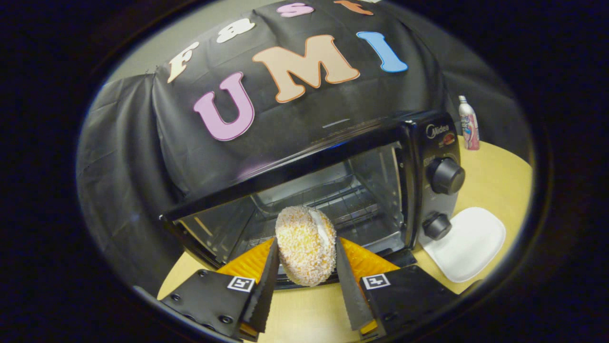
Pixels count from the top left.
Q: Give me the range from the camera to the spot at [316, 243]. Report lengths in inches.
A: Estimated at 4.5 inches.
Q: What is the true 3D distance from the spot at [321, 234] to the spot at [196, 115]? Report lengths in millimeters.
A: I get 765 millimeters.
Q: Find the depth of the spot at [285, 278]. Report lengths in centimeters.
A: Its depth is about 17.4 centimeters.
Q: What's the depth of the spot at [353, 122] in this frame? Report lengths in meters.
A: It's 0.551 meters away.
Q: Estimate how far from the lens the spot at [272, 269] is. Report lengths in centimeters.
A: Estimated at 9.1 centimeters.
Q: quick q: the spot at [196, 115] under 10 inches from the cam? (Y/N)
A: N
